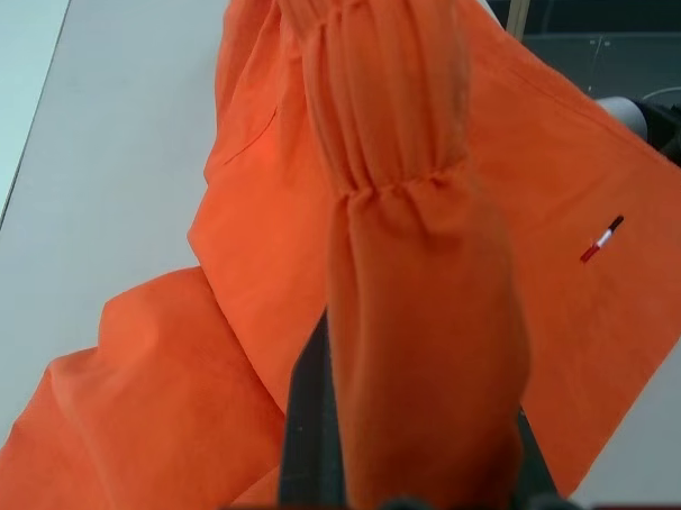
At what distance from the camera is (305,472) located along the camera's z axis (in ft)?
0.216

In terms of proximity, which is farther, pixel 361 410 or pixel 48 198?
pixel 48 198

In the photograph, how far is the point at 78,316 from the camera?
0.262 meters

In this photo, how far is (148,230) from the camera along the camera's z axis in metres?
0.285

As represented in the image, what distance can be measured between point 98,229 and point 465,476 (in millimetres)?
292

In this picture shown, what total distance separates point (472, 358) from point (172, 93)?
0.355 metres

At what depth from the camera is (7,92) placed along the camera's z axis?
40.2 cm

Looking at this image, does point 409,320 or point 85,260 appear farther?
point 85,260

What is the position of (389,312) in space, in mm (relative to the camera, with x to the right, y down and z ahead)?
(8, 9, 71)

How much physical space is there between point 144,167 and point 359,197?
0.958 feet

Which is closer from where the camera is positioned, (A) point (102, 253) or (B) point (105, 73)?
(A) point (102, 253)

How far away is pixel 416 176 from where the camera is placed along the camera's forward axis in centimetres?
6.6

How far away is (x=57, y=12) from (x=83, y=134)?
0.212 meters

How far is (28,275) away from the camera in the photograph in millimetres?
285

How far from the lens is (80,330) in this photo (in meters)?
0.257

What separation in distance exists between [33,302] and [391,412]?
283 millimetres

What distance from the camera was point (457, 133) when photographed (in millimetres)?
66

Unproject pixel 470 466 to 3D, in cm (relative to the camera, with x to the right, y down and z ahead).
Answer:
(2.1, 3.4, 7.0)

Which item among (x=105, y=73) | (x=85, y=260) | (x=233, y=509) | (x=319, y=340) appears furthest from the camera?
(x=105, y=73)

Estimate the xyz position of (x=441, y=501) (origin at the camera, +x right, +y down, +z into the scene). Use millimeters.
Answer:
(16, 39, 69)

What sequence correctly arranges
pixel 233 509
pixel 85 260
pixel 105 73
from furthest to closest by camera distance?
1. pixel 105 73
2. pixel 85 260
3. pixel 233 509

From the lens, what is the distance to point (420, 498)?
0.069 m

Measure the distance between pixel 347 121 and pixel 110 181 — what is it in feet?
0.988
